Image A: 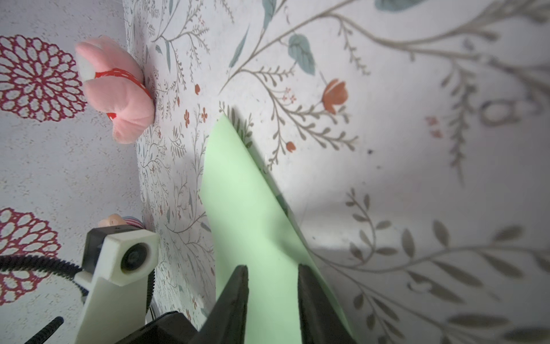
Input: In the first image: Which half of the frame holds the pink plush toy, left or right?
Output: left
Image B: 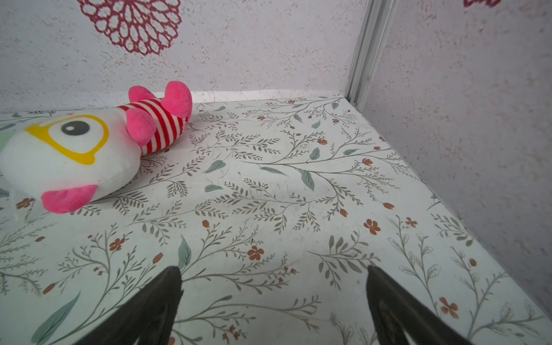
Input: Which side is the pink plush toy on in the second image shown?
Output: left
